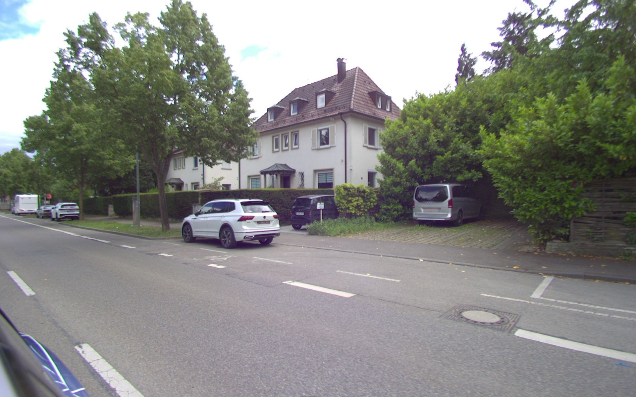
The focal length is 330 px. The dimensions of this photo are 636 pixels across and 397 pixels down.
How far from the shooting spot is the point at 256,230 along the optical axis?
35.6ft

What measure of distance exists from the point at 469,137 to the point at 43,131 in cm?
3095

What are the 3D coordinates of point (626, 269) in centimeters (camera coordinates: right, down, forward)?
(614, 138, 647)

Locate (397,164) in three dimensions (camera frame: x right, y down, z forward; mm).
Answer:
(3876, -1485, 15226)

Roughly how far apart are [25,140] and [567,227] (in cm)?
3068

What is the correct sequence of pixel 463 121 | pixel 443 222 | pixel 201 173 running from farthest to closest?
pixel 201 173 → pixel 463 121 → pixel 443 222

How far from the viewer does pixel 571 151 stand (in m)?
7.46

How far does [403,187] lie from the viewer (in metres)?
15.9

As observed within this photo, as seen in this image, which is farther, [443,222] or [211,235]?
[443,222]

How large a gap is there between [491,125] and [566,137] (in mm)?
8823

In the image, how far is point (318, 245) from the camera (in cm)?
1123

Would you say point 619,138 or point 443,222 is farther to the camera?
point 443,222

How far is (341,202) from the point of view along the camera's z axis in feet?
47.6

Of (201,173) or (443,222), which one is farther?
(201,173)

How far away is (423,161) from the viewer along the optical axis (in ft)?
53.7

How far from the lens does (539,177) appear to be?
27.1 ft

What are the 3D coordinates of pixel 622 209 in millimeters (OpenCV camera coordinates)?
(6875, 266, 7340)

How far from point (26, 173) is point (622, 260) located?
54.0m

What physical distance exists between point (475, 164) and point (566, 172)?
7.98 metres

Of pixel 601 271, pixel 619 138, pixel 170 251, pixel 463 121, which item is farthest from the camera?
pixel 463 121

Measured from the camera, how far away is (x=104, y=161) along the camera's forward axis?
24938 mm

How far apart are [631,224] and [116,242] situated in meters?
16.4

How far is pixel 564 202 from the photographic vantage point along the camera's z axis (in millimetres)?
7840
